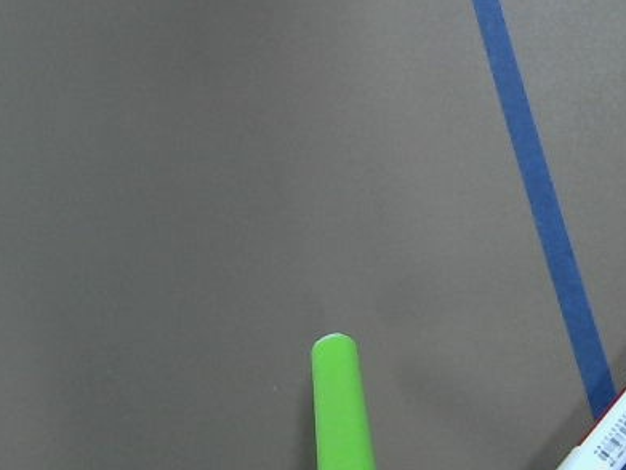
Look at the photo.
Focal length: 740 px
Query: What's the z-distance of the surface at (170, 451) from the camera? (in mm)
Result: roughly 281 mm
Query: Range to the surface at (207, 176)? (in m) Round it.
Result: roughly 0.30 m
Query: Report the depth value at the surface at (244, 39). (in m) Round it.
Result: roughly 0.31 m
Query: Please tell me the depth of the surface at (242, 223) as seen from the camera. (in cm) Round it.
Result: roughly 29 cm
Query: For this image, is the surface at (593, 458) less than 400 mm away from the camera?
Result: yep
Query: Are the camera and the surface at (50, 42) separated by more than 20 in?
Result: nope
